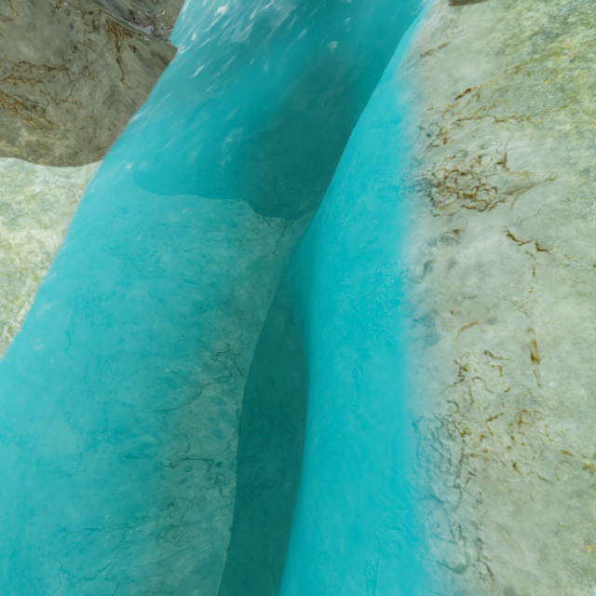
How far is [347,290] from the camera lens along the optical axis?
19.2ft

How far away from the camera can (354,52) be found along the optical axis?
13445 millimetres

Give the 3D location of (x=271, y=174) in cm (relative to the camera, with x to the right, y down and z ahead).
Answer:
(-131, -607, 1466)

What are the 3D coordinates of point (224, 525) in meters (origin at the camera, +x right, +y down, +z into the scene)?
(-2.59, 8.05, 10.54)

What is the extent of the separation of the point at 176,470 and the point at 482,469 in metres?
10.9

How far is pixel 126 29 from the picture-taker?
12.3 metres

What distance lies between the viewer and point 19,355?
10.5 meters

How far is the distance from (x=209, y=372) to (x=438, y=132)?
10743 mm

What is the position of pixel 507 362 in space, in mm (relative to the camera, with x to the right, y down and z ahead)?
(2512, 778, 3580)

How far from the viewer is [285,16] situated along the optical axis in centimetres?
1520

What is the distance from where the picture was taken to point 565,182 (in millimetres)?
3904

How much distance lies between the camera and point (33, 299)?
428 inches

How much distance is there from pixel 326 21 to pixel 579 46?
15124 mm

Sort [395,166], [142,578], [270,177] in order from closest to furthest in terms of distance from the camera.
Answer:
[395,166], [142,578], [270,177]

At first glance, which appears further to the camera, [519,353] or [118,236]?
[118,236]

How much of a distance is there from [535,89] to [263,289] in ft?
31.2

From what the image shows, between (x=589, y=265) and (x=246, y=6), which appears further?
(x=246, y=6)

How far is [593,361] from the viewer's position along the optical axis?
316 cm

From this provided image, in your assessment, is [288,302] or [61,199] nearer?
[288,302]

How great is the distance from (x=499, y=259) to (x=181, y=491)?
482 inches

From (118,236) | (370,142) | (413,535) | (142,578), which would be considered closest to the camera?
(413,535)

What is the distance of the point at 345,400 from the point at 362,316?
1.54 m

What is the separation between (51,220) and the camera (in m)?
11.7
